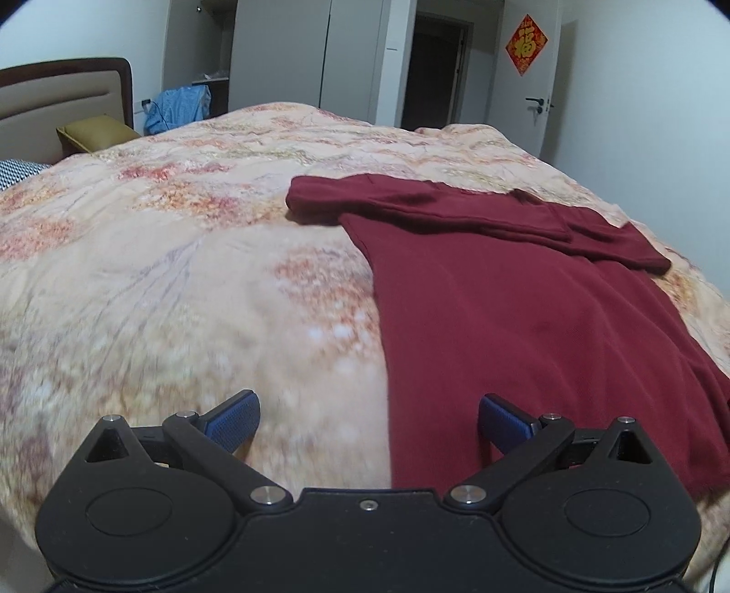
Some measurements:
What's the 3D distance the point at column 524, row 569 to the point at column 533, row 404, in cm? 12.3
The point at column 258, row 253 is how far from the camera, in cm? 25.5
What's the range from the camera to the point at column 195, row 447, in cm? 7.5
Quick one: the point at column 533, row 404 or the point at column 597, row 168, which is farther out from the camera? point at column 597, row 168
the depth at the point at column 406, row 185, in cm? 46.3
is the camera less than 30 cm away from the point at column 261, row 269 yes
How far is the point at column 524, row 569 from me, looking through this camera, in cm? 4.1
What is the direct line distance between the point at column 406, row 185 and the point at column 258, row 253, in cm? 28.5
